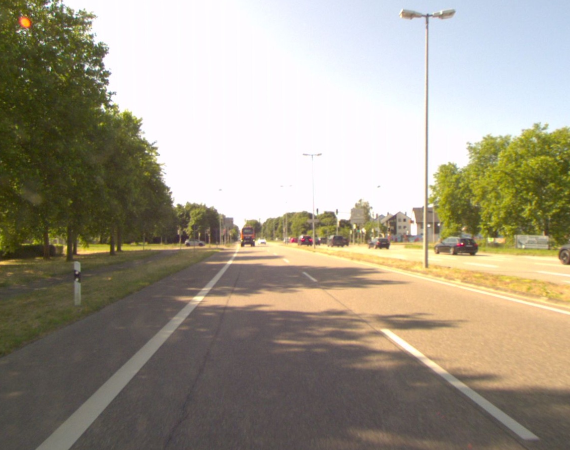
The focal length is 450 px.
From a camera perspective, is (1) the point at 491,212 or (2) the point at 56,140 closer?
(2) the point at 56,140

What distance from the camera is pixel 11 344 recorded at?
6.91 meters

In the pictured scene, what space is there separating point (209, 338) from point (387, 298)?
569 centimetres

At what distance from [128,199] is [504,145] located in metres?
55.3

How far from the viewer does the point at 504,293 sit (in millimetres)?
11493

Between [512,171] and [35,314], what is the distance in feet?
176

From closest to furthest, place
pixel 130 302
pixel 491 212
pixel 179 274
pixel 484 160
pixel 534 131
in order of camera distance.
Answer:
1. pixel 130 302
2. pixel 179 274
3. pixel 534 131
4. pixel 491 212
5. pixel 484 160

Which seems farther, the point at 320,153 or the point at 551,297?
the point at 320,153

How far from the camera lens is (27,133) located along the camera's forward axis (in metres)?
20.9

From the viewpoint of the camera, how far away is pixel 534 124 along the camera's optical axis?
5505 centimetres

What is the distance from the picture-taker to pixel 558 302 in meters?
10.1

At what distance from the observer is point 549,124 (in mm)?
54419

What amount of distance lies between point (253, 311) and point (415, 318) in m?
3.38

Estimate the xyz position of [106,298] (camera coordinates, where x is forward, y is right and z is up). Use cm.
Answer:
(1218, -499, -205)

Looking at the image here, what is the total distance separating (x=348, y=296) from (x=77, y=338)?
6.95 meters

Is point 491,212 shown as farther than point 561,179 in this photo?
Yes

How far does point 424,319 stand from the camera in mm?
8777

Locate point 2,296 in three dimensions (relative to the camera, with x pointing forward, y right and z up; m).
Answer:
(14.05, -9.21, -2.35)

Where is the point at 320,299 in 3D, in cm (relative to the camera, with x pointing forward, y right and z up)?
(1157, 85, -193)

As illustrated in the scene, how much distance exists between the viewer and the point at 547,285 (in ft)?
45.3

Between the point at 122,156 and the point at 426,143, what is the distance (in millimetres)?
17035

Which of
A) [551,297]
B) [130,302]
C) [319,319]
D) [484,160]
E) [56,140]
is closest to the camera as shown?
[319,319]

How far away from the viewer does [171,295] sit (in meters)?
13.1
